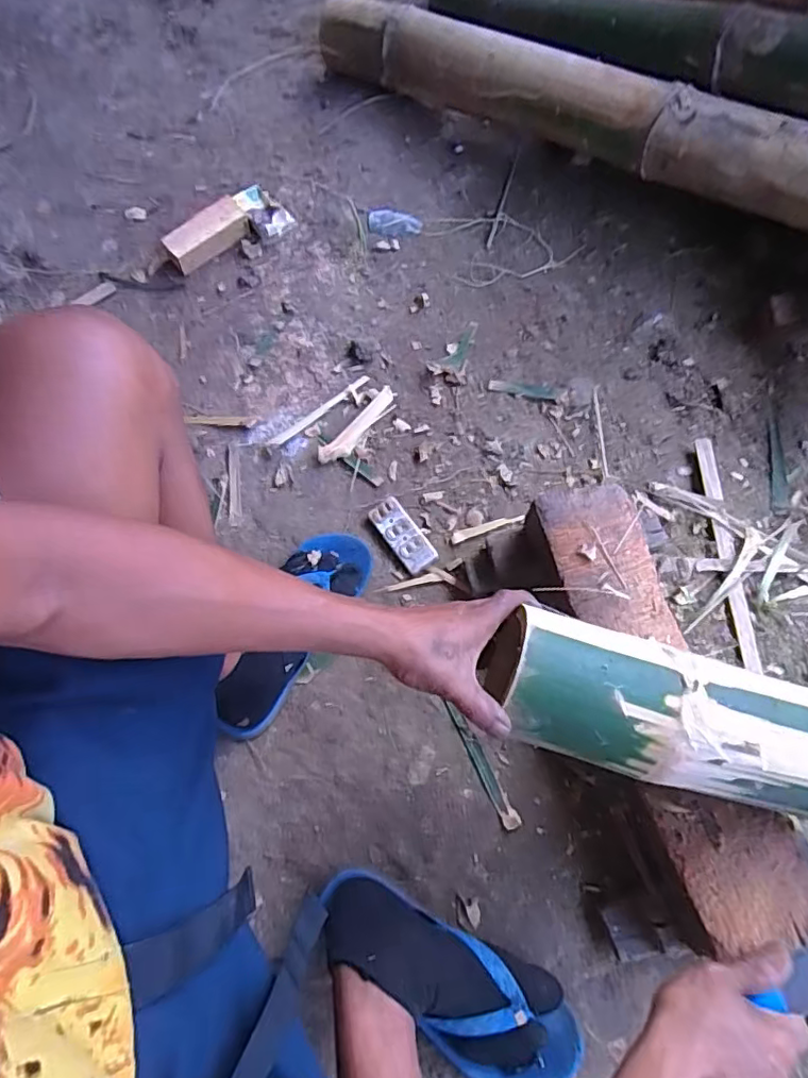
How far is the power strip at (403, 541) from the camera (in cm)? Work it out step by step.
Opposite edges: (377, 504), (428, 569)
Physical span ~ 10.5 cm
Apparent span = sqrt((428 - 377)**2 + (569 - 504)**2) = 83 px
Focal length ~ 600 px
Distance from the camera = focal length * physical span / apparent span = 600 * 10.5 / 83 = 75.9 cm
